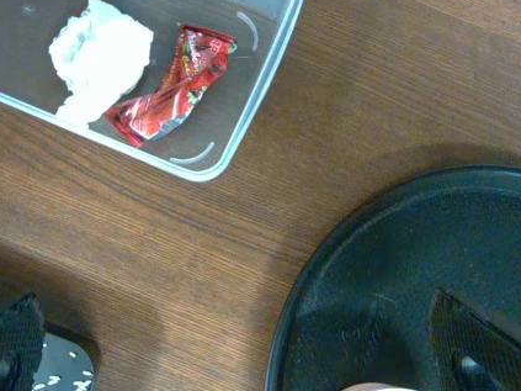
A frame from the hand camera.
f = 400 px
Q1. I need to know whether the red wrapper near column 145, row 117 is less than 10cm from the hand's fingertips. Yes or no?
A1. No.

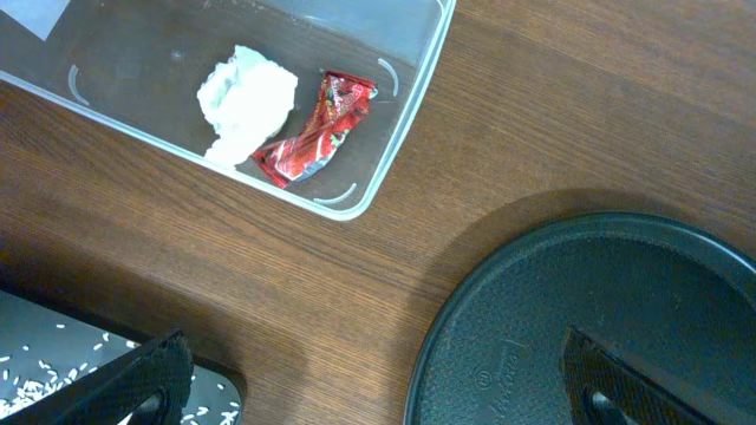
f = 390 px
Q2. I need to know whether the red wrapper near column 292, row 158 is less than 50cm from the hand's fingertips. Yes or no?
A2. Yes.

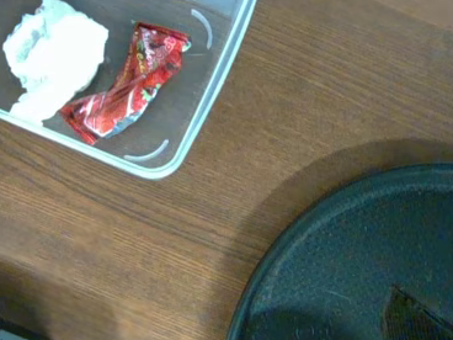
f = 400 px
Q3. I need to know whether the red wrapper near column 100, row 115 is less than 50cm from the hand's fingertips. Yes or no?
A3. Yes.

